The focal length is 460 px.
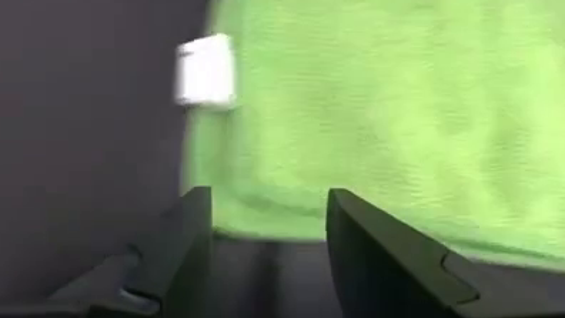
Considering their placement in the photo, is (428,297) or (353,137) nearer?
(428,297)

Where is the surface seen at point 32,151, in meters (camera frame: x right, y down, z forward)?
(-0.081, -0.002, 0.142)

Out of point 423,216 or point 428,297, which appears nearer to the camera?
point 428,297

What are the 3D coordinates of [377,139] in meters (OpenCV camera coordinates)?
(0.031, -0.007, 0.157)

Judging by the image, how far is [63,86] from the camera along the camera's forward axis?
14.8 centimetres

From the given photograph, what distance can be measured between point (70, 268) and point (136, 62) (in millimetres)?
71

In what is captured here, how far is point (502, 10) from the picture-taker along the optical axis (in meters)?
0.178

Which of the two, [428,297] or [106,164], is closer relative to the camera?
[428,297]

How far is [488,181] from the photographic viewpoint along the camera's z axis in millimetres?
163

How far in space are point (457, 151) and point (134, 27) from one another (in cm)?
11.9

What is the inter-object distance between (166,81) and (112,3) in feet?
0.119

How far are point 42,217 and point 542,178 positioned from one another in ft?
0.543

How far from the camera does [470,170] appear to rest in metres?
0.162

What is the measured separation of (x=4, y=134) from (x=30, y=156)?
0.037ft

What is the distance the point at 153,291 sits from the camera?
6.1 centimetres

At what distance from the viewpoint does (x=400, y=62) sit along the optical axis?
166mm

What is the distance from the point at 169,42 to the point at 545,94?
0.136 meters

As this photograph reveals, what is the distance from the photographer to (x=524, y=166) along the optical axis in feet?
0.546

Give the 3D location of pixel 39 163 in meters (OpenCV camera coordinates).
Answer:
(-0.079, 0.002, 0.142)

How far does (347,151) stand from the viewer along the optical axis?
15.6cm

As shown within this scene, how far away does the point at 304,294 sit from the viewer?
14.9cm
